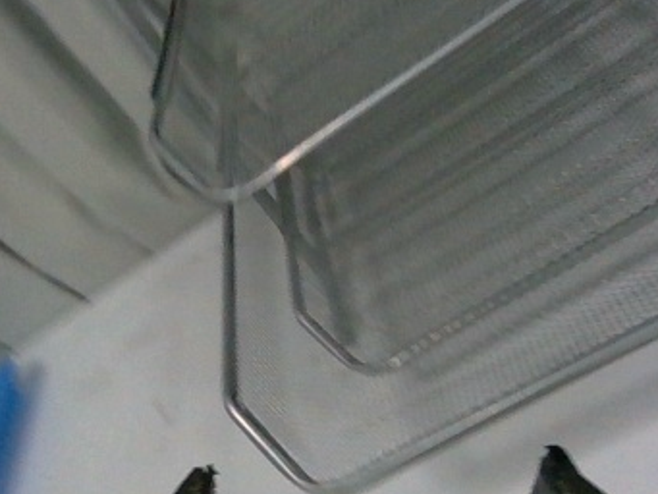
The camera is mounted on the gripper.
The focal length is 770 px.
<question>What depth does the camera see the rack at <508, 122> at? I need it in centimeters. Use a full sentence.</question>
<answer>The distance between the lens and the rack at <508, 122> is 54.2 cm.</answer>
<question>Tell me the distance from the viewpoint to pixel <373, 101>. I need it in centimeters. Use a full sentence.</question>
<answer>Pixel <373, 101> lies at roughly 32.3 cm from the camera.</answer>
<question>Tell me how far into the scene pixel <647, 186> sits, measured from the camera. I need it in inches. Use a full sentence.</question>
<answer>The depth of pixel <647, 186> is 16.7 in.</answer>
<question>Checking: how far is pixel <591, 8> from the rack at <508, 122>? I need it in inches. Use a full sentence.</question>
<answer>In the real scene, pixel <591, 8> and the rack at <508, 122> are separated by 4.1 in, point to point.</answer>
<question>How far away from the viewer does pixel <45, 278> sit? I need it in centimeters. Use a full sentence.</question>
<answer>Along the camera's viewing axis, pixel <45, 278> is 73.6 cm out.</answer>
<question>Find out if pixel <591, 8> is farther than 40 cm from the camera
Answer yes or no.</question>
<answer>yes</answer>
